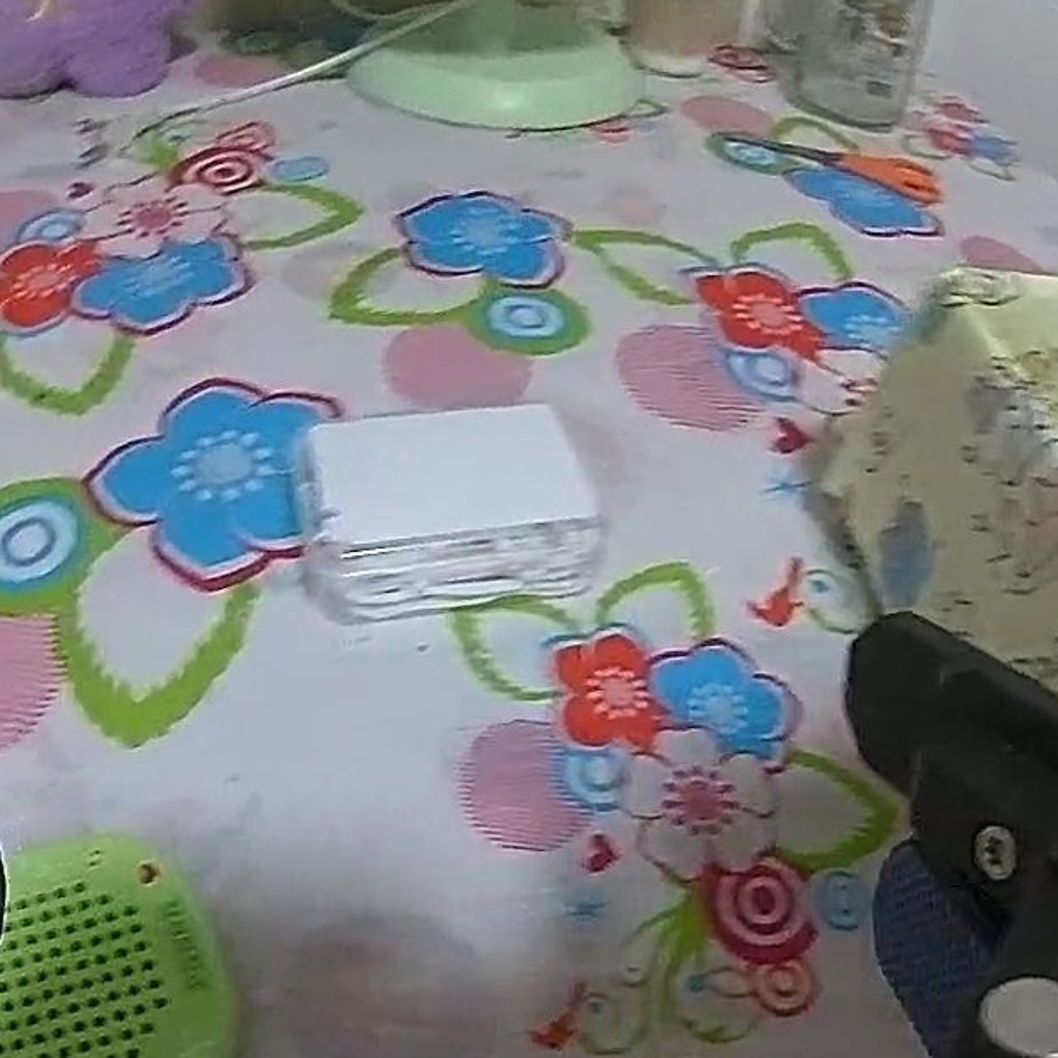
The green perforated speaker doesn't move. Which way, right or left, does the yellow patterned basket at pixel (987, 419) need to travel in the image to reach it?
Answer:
Left.
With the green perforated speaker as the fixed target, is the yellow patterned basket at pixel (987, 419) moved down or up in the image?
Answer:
Down.
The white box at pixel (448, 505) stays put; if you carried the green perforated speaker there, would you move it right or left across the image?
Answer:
Right.
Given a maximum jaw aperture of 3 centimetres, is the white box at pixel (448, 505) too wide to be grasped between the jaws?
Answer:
Yep.
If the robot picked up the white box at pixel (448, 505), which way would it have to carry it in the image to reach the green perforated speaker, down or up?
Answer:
Down.
